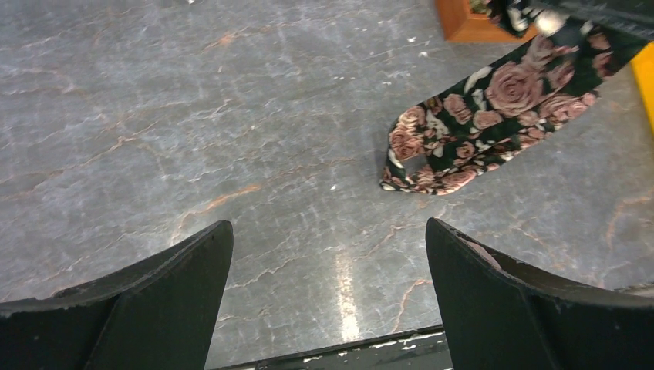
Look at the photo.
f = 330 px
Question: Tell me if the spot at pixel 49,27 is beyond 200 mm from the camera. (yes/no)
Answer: yes

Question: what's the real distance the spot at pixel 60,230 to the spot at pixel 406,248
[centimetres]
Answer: ~33.3 cm

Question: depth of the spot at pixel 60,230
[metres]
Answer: ~0.288 m

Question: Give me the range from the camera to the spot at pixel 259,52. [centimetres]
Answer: ~36.9 cm

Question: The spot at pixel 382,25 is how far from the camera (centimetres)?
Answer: ~42.2 cm

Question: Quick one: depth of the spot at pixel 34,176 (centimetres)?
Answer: ~29.0 cm

